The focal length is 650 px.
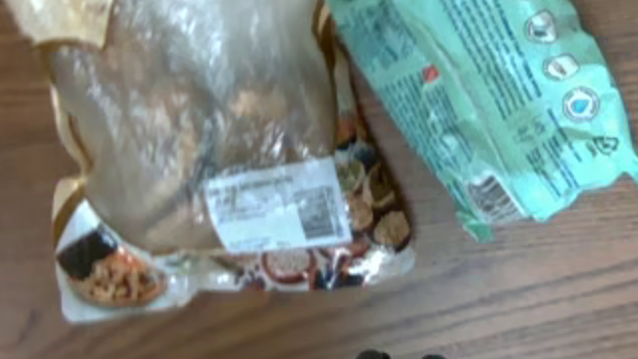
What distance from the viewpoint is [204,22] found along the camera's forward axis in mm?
229

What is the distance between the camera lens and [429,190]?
10.52 inches

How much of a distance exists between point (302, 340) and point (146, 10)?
168 millimetres

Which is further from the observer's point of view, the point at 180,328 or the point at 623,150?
the point at 180,328

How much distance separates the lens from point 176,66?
0.233 meters

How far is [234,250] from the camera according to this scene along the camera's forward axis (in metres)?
0.259

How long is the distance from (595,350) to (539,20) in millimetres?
162

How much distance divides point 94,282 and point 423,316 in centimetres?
14.0

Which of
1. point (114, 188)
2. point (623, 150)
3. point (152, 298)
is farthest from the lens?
point (152, 298)

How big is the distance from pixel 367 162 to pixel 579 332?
0.418 ft

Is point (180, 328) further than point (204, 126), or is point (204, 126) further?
point (180, 328)

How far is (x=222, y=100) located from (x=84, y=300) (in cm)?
10.1

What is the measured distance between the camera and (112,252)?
27.1cm

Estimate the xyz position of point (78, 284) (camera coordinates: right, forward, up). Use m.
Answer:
(-0.093, 0.270, -0.041)

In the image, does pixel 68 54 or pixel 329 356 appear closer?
pixel 68 54

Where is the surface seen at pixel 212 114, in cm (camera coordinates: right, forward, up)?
(-3.7, 23.8, 2.3)

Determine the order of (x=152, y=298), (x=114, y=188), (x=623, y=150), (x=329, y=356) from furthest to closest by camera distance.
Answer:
(x=329, y=356), (x=152, y=298), (x=114, y=188), (x=623, y=150)

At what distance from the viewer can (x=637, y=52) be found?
224 millimetres

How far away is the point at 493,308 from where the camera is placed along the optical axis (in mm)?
285

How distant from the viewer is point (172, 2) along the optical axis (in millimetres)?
228

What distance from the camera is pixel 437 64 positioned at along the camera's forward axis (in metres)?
0.213

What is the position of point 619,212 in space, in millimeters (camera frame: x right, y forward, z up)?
(122, 252, -14)

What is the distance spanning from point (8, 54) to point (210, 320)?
0.479 feet
